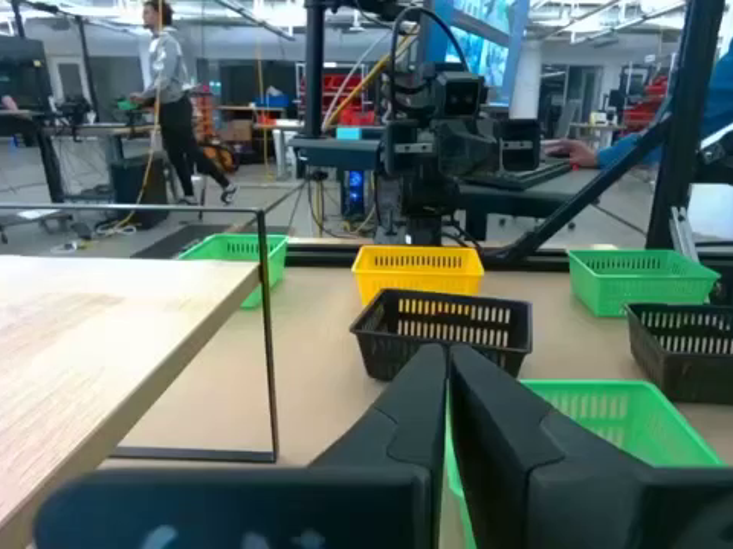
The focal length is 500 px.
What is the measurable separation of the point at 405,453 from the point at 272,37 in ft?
13.25

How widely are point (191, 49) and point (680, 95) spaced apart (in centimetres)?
368.9

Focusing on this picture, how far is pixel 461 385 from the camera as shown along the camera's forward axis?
8.5 cm

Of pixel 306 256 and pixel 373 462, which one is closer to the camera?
pixel 373 462

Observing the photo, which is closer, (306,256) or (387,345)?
(387,345)

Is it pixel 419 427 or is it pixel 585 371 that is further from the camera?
pixel 585 371

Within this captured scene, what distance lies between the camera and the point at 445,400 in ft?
0.25

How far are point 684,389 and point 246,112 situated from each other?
3.78m

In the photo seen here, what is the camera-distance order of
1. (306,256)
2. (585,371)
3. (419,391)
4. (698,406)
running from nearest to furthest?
(419,391) → (698,406) → (585,371) → (306,256)

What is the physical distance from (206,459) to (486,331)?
0.35 meters

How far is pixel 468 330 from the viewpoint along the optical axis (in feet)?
2.03

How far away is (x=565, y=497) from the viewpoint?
0.155 ft

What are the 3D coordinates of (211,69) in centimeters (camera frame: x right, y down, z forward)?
(-113.6, -151.3, 373.6)

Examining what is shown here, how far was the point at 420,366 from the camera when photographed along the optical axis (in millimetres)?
91

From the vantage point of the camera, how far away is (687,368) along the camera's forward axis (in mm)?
471

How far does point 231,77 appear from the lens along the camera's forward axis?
3.74 metres

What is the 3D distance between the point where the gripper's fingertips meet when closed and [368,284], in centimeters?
60.0

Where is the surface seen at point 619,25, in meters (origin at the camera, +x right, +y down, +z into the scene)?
(1.681, -1.663, 3.166)

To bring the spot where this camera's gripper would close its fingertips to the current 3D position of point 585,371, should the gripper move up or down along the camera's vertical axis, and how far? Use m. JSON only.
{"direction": "down", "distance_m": 0.097}

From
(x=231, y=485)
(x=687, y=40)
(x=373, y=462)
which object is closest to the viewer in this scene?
(x=231, y=485)

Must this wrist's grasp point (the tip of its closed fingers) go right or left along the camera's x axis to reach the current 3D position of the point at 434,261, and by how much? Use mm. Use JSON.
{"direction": "right", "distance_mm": 89}

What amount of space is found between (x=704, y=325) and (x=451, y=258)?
0.35 m

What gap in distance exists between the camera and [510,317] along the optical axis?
59.9 cm

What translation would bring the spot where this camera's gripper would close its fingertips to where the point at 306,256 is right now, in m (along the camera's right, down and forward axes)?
(-0.130, -0.053, 0.834)

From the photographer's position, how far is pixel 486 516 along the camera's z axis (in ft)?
0.24

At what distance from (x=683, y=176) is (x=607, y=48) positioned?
3033 millimetres

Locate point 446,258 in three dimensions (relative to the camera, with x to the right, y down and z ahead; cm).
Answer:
(12.6, -2.5, 77.0)
